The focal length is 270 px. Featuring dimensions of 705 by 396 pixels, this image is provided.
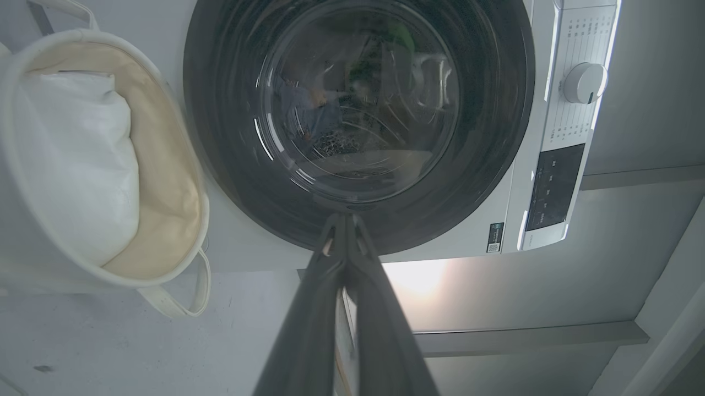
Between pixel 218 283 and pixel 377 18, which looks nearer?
pixel 377 18

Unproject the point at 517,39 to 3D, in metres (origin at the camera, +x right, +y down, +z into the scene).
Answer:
(0.217, -0.197, 0.342)

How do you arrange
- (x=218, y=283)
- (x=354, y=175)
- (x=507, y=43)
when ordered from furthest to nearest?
(x=218, y=283)
(x=354, y=175)
(x=507, y=43)

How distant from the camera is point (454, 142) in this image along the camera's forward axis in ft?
1.41

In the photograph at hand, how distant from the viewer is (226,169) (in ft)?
1.44

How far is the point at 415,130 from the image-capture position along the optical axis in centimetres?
44.7

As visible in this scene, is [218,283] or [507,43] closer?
[507,43]

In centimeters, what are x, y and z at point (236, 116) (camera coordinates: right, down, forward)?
(-17.4, -11.3, 41.1)

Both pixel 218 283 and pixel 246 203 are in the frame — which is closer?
pixel 246 203

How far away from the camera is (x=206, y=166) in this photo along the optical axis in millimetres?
489

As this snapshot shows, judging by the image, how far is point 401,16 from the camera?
0.38 metres

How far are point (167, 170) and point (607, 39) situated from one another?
702mm

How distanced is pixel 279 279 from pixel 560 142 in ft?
3.78

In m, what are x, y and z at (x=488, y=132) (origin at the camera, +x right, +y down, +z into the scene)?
(0.207, -0.087, 0.402)

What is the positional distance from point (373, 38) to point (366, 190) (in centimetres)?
24.3

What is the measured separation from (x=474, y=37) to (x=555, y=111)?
16.8 cm

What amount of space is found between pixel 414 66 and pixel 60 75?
495mm

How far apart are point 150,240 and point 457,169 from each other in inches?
19.13

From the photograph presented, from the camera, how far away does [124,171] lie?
43.6cm

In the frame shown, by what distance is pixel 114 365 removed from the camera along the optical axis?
1.570ft

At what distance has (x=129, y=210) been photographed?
1.417ft

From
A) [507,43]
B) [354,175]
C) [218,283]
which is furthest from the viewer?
[218,283]

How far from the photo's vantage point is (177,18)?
1.220 feet
